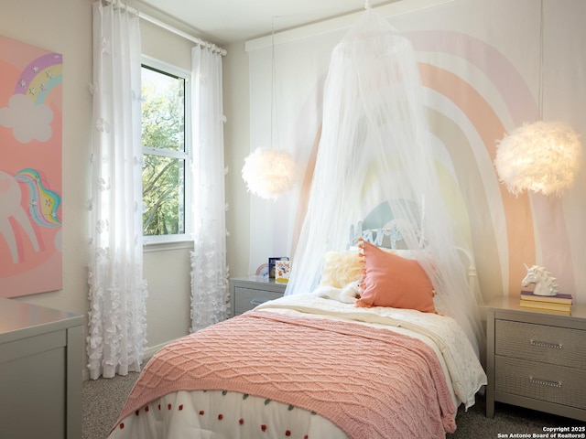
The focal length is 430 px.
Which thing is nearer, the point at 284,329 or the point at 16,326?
the point at 16,326

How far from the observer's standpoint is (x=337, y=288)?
3027mm

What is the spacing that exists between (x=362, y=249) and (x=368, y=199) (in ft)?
2.32

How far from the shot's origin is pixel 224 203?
446 centimetres

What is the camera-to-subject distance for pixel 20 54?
288cm

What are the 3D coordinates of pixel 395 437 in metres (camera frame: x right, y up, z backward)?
(0.36, -0.78, -1.54)

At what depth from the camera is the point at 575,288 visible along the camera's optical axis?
289 centimetres

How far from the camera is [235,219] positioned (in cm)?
457

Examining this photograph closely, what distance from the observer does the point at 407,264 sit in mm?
2789

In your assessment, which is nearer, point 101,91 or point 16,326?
point 16,326

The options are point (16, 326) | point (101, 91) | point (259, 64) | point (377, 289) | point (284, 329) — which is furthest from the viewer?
point (259, 64)

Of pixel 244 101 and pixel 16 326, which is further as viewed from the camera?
pixel 244 101

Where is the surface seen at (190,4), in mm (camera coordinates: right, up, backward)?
(-869, 1835, -3666)

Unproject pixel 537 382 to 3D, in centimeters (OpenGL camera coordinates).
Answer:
(146, -98, -258)

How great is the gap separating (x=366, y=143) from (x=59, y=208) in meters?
2.36

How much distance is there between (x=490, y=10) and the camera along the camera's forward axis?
319 cm

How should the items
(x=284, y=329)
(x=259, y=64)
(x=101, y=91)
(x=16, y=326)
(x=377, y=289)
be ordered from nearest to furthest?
(x=16, y=326) → (x=284, y=329) → (x=377, y=289) → (x=101, y=91) → (x=259, y=64)

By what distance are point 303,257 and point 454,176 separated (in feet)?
4.34

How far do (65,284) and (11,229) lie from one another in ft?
1.86

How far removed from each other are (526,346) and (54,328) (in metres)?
2.54

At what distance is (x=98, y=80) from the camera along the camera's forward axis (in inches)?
130

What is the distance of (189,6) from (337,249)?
244cm

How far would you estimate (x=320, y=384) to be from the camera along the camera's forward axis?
1.62m
